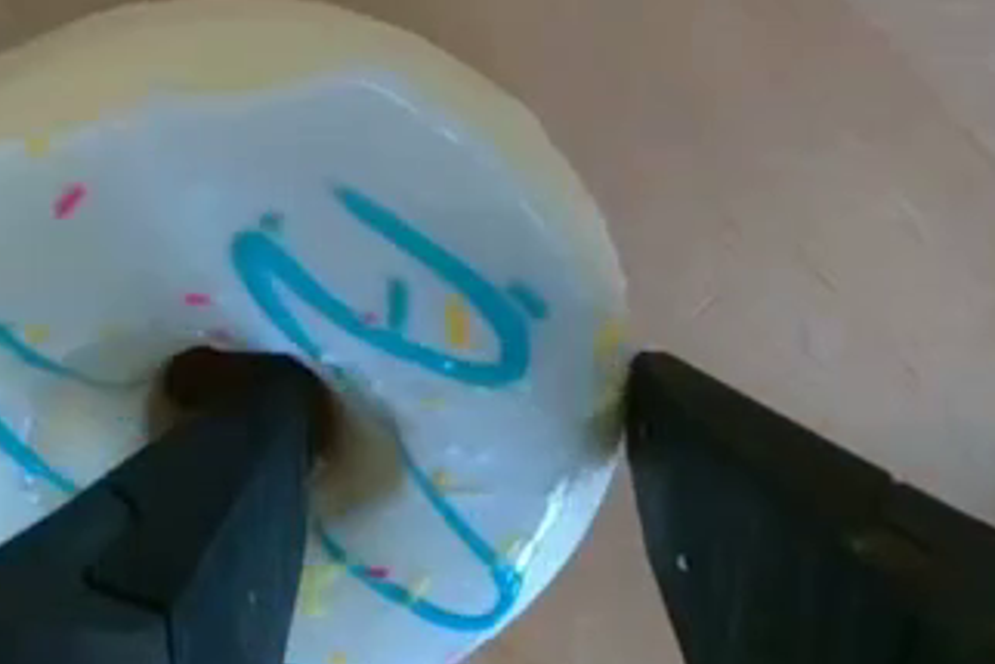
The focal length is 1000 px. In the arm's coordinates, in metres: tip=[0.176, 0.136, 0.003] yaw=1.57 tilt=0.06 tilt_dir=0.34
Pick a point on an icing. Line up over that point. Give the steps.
Icing: at (316, 214)
Going straight down, the gripper lands at: (490, 396)
Gap right in the image ≈ -0.017 m
Gap up in the image ≈ 0.025 m
Image right, in the arm's axes = (cos(yaw), sin(yaw)) = (cos(1.57), sin(1.57)) = (0.001, 1.000)
Image up, in the arm's axes = (-sin(yaw), cos(yaw)) = (-1.000, 0.001)
Move = gap right × image right + gap up × image up = -0.017 × (0.001, 1.000) + 0.025 × (-1.000, 0.001) = (-0.025, -0.017) m
New position = tip + move = (0.176, 0.136) + (-0.025, -0.017) = (0.151, 0.119) m
Distance to move = √((-0.025)² + (-0.017)²) = 0.030 m
Lined up before moving (within 0.02 m)? 0.030 ≥ 0.02, so no
